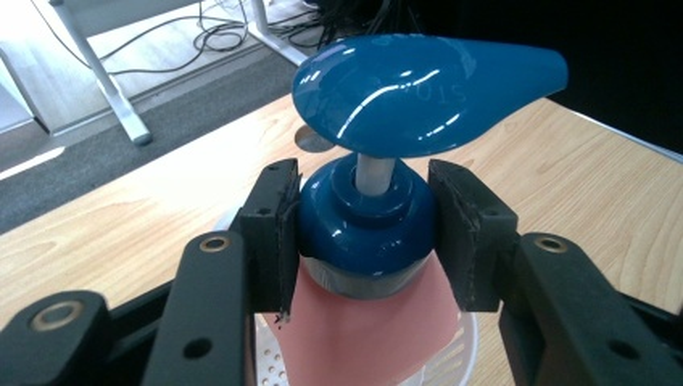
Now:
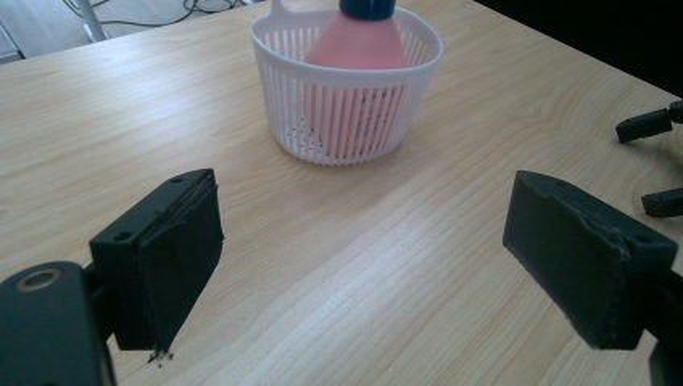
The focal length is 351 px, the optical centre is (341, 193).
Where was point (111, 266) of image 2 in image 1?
on the gripper
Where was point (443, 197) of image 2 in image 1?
out of view
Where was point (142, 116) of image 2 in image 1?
hidden
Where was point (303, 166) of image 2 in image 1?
out of view
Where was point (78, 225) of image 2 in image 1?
out of view
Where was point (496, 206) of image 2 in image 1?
out of view
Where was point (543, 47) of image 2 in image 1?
[607, 151]
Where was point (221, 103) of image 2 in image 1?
hidden
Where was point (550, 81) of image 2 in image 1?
[625, 219]
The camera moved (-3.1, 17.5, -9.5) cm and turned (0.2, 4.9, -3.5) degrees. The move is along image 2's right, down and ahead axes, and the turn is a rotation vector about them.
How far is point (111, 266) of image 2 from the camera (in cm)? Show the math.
Same point in image 1: it moves with the camera, so can't triangulate
Estimated depth ≈ 6.5 cm
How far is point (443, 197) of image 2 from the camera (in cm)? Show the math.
Same point in image 1: out of view, so can't triangulate
Estimated depth ≈ 28.9 cm
